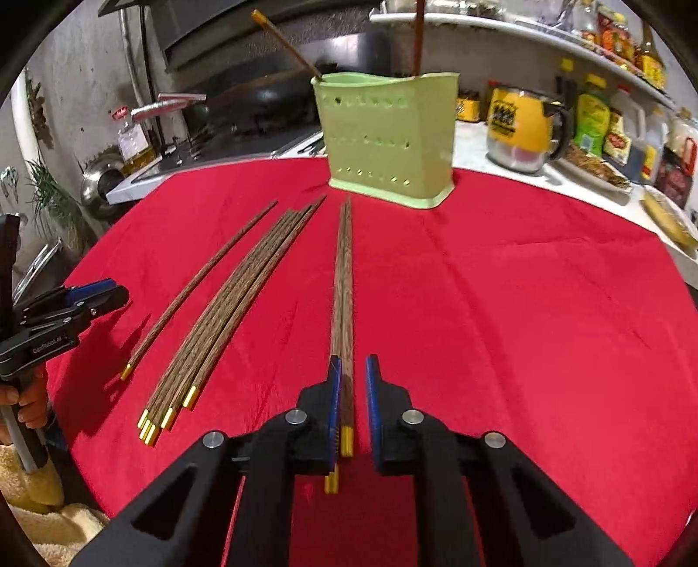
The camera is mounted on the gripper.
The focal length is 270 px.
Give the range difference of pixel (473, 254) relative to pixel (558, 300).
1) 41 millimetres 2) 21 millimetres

1) 41 millimetres

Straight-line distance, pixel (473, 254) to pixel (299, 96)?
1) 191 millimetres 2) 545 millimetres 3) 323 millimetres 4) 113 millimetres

2) 545 millimetres

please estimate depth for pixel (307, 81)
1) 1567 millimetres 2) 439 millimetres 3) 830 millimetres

2) 439 millimetres

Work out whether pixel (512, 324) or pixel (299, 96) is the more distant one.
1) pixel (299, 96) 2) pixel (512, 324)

1) pixel (299, 96)

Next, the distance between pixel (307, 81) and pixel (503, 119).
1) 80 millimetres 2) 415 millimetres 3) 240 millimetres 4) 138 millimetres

2) 415 millimetres

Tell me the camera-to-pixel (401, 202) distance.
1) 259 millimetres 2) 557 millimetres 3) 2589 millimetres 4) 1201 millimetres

1) 259 millimetres

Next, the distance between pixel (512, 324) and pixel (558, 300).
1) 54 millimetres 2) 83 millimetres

1) 54 millimetres

